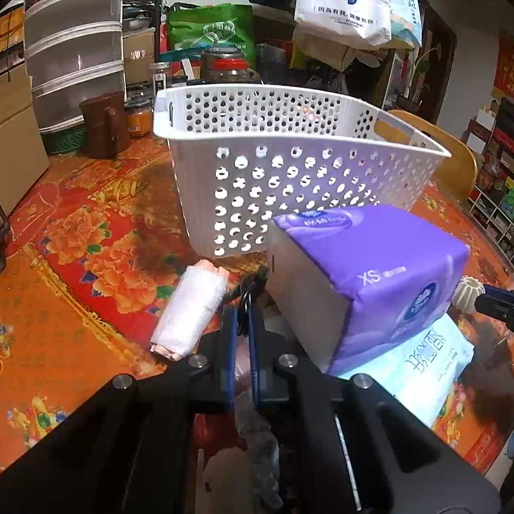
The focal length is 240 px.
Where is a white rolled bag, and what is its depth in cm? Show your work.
Position in the image: (191, 312)
Opposite edges: (169, 299), (210, 322)
Apparent size = √((210 - 169)² + (322 - 299)²) = 47 px
Physical size ≈ 3.5 cm
Distance = focal length · physical size / apparent size = 240 · 3.5 / 47 = 17.9 cm
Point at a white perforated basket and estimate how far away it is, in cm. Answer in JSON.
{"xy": [287, 158], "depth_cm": 15.4}
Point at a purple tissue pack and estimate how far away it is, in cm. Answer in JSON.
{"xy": [361, 277], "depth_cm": 10.4}
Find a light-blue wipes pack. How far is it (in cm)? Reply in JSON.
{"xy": [433, 368], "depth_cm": 12.4}
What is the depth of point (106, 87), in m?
0.389
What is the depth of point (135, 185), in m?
0.329
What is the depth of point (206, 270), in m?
0.193
